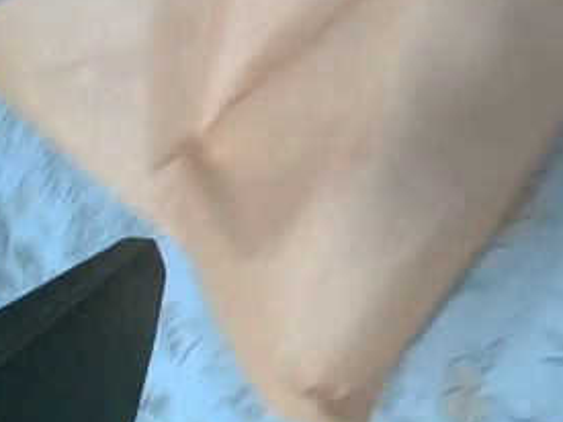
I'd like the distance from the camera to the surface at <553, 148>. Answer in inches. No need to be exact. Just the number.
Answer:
9
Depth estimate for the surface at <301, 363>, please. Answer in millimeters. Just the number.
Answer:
228
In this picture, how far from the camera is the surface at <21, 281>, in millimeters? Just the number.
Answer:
370
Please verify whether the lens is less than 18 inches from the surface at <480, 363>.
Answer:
Yes.
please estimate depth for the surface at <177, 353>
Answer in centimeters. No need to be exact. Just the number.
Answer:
32
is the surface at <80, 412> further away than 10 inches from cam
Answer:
No.
